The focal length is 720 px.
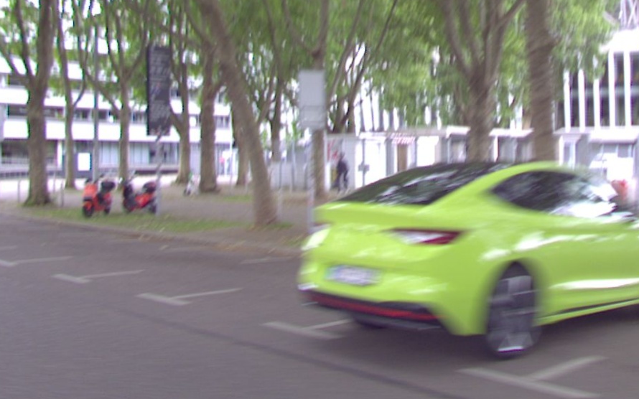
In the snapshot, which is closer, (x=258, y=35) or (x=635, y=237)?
(x=635, y=237)

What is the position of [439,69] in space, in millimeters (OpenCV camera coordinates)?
(8827, -9310, 52015)

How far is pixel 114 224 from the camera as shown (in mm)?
21895

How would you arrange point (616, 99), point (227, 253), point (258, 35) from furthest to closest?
point (616, 99) > point (258, 35) > point (227, 253)

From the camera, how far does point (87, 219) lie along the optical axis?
2291cm

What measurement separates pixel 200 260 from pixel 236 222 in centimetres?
791

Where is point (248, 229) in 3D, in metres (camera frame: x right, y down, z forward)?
(-1.64, 0.68, 17.53)

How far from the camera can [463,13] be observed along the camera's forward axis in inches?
835

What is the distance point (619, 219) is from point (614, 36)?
222 feet

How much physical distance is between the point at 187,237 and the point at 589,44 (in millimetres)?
48844

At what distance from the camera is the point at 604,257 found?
6.31m

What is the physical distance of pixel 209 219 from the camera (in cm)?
2264

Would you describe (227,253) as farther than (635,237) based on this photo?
Yes

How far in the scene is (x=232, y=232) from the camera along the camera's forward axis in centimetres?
1782

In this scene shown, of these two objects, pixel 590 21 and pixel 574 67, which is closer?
pixel 590 21

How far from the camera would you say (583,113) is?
231 feet

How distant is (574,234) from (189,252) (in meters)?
9.88

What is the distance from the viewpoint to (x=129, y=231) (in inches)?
785

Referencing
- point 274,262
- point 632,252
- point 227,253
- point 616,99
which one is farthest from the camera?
point 616,99

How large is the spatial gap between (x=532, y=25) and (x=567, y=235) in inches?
222

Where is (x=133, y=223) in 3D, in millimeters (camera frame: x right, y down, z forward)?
(-5310, 638, 21853)

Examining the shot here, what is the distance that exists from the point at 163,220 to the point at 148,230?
92.9 inches

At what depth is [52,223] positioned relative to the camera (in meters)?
23.1
